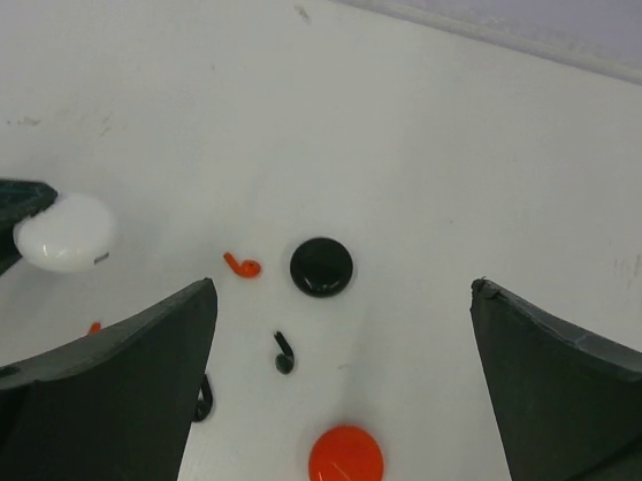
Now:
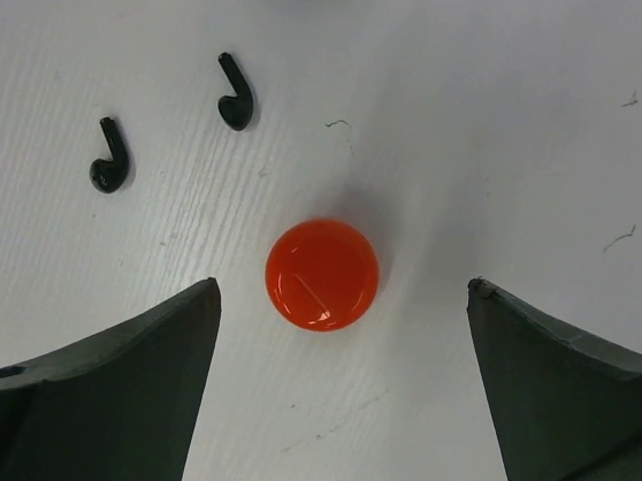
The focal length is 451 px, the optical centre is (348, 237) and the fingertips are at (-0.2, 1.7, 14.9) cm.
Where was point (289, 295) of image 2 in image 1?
[326, 480]
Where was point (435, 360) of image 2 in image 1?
out of view
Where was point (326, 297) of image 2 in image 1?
[352, 477]
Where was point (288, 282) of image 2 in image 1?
[326, 468]
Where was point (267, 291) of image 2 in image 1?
out of view
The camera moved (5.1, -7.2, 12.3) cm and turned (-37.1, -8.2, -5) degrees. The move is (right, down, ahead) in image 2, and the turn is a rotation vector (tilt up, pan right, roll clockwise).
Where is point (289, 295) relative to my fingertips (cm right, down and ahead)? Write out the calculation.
Same point in image 1: (326, 480)
Lens distortion: small
Corrected for the turn = (326, 480) rotated by (37.1, 8.2, 5) degrees = (385, 168)
Disparity in y = 168 - 295 = -127 px
Pixels from centre = 168 - 237 = -69 px
Depth = (focal length · move down - pixels from centre · move ahead) / disparity = (451 · (-7.2) - (-69) · 12.3) / (-127) = (-3247.2 - (-848.7)) / (-127) = -2398.5 / (-127) = 18.9 cm
Right of the camera = (x - centre x) · depth / focal length = (289 - 348) · 18.9 / 451 = -2.5 cm
Down from the camera = (y - centre y) · depth / focal length = (295 - 237) · 18.9 / 451 = 2.4 cm
Offset = (right, down, depth) - fingertips = (-2.5, 2.4, 18.9) - (-0.2, 1.7, 14.9) = (-2.3, 0.7, 4.0) cm
Between the fingers? no
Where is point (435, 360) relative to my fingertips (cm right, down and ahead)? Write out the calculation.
Same point in image 1: out of view, so can't triangulate
Depth ≈ 21.4 cm
Right of the camera = (x - centre x) · depth / focal length = (435 - 348) · 21.4 / 451 = 4.1 cm
Down from the camera = (y - centre y) · depth / focal length = (360 - 237) · 21.4 / 451 = 5.8 cm
Offset = (right, down, depth) - fingertips = (4.1, 5.8, 21.4) - (-0.2, 1.7, 14.9) = (4.3, 4.1, 6.5) cm
Between the fingers? no
